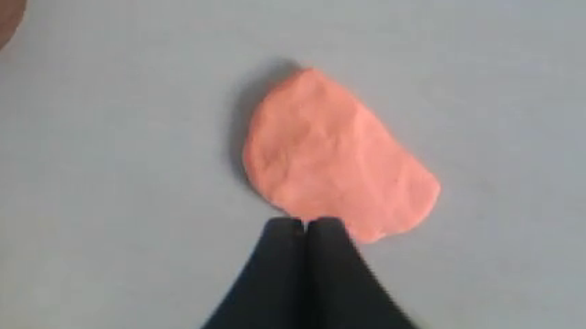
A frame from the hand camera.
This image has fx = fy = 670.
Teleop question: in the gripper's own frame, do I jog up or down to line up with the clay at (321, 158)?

Down

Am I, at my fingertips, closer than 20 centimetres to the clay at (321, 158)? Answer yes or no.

Yes

